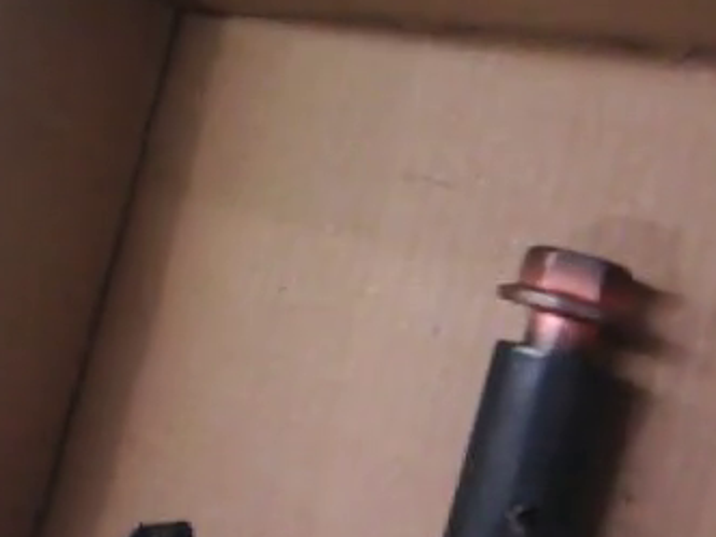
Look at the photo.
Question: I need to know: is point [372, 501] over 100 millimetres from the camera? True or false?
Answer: true

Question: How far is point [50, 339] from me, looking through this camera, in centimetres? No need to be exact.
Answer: Estimated at 20 centimetres.

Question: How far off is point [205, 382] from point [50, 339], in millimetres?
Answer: 30 millimetres or so.

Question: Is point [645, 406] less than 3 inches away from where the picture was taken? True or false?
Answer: false

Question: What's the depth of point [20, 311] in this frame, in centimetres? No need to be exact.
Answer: Roughly 19 centimetres from the viewpoint.

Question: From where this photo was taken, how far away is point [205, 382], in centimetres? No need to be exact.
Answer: About 20 centimetres.

